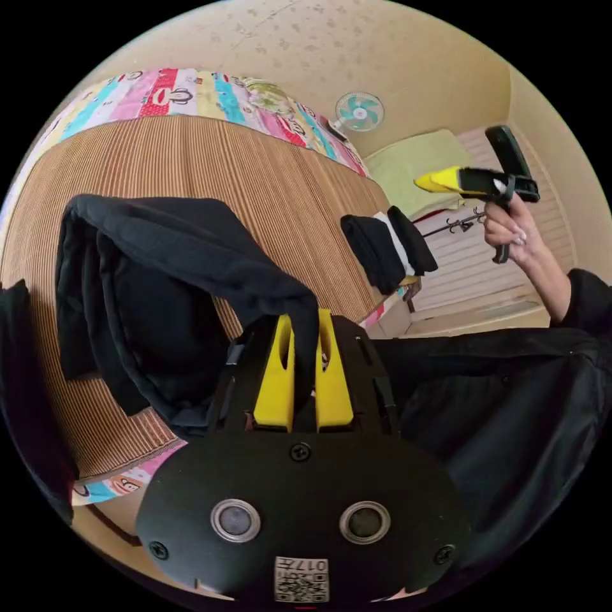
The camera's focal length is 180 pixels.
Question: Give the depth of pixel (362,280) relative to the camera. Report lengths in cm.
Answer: Depth: 64.9 centimetres.

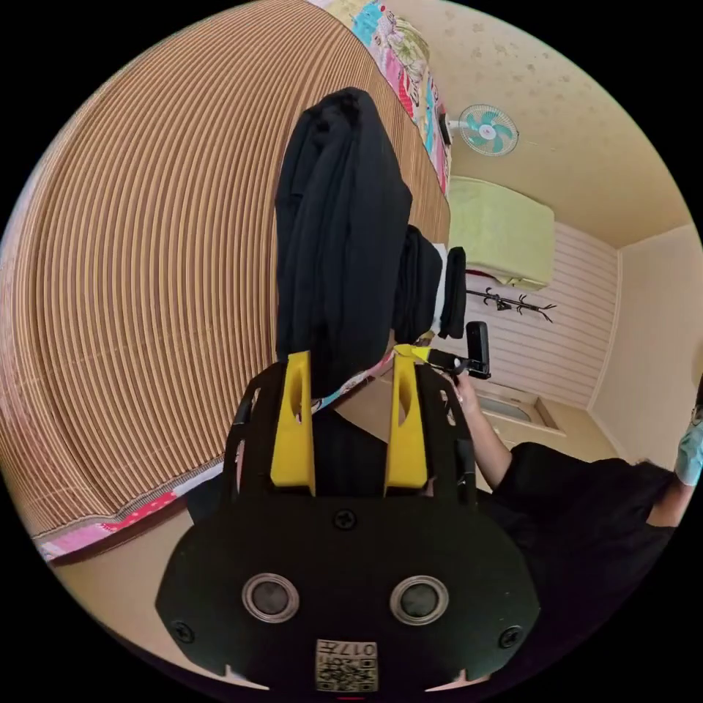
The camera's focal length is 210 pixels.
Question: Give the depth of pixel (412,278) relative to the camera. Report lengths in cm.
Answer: Depth: 50.6 centimetres.

